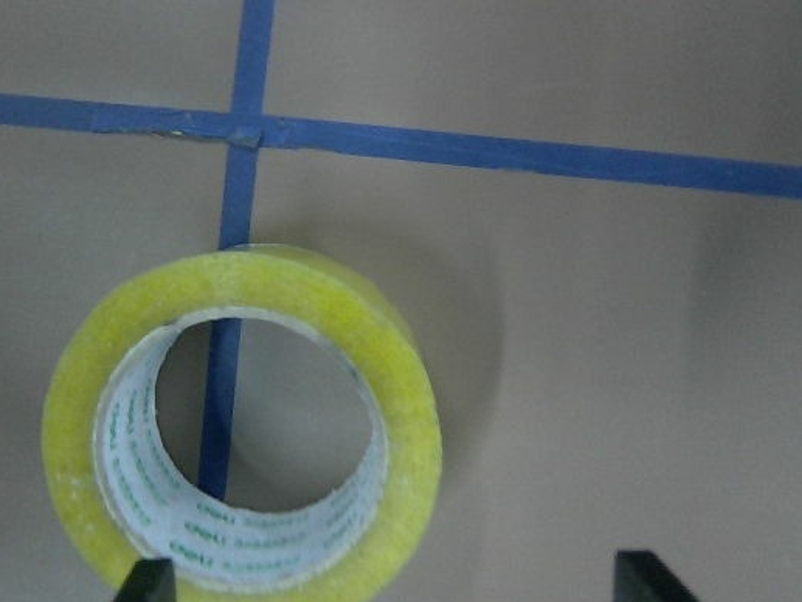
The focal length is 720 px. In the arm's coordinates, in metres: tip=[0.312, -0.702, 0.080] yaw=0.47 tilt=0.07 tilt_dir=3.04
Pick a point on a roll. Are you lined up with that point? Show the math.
Roll: at (262, 574)
Going straight down, the gripper lands at: (389, 515)
Offset right in the picture ≈ -0.037 m
Offset up in the picture ≈ -0.019 m
Picture right, in the arm's axes = (cos(yaw), sin(yaw)) = (cos(0.47), sin(0.47)) = (0.892, 0.453)
Picture up, in the arm's axes = (-sin(yaw), cos(yaw)) = (-0.453, 0.892)
Move = offset right × picture right + offset up × picture up = -0.037 × (0.892, 0.453) + (-0.019) × (-0.453, 0.892) = (-0.024, -0.034) m
New position = tip + move = (0.312, -0.702) + (-0.024, -0.034) = (0.288, -0.736) m
Distance to move = √((-0.024)² + (-0.034)²) = 0.042 m
Lined up (within 0.02 m)? 0.042 ≥ 0.02, so no
